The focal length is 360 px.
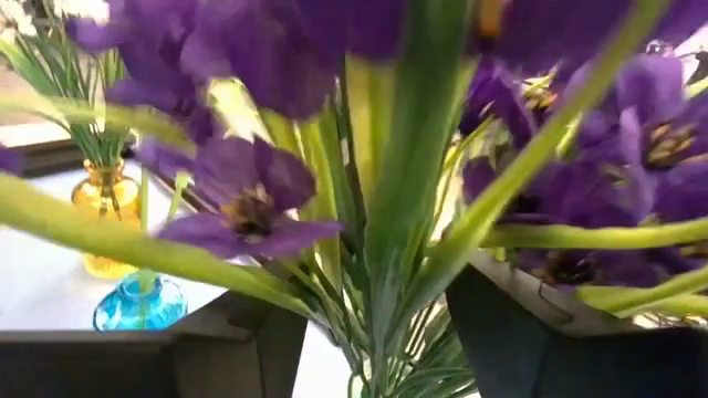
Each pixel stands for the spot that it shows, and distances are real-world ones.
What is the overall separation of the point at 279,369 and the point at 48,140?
2.235 ft

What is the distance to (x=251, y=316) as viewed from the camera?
6.2cm

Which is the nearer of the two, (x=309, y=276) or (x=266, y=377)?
(x=266, y=377)

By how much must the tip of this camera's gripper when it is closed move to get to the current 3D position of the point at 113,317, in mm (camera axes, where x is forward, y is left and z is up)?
(148, 183, -70)

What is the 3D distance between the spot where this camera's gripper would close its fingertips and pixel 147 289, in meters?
0.232

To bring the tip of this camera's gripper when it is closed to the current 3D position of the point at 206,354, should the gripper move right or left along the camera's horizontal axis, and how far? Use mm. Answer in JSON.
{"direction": "left", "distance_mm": 27}

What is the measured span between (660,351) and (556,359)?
0.77 inches

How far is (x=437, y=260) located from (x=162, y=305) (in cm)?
26.0

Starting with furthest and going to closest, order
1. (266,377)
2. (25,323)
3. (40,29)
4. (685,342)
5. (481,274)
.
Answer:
(25,323) > (40,29) > (481,274) > (266,377) > (685,342)

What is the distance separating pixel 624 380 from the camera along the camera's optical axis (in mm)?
47

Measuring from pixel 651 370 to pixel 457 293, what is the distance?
0.054 m

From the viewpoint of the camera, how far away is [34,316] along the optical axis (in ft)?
1.102

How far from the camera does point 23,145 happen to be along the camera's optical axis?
1.761ft

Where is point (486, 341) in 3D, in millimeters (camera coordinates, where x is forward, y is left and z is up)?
(82, -31, -33)

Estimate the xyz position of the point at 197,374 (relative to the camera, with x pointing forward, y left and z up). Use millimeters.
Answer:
(39, 17, -19)

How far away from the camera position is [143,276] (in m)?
0.268

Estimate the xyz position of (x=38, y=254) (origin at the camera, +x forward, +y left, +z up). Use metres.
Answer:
(0.393, 0.347, -0.066)

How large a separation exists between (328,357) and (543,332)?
341mm

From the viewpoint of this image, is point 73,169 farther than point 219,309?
Yes

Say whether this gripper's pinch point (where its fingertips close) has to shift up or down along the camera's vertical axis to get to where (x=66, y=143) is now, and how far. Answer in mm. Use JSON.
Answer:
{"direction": "up", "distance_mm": 101}

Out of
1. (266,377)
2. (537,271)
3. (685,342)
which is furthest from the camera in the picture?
(537,271)

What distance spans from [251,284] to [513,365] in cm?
5.5

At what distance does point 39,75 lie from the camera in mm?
276

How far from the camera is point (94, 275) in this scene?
0.388m

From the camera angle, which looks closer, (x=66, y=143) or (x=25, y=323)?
(x=25, y=323)

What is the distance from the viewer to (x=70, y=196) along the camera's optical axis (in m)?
0.483

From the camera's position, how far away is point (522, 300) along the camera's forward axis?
69 millimetres
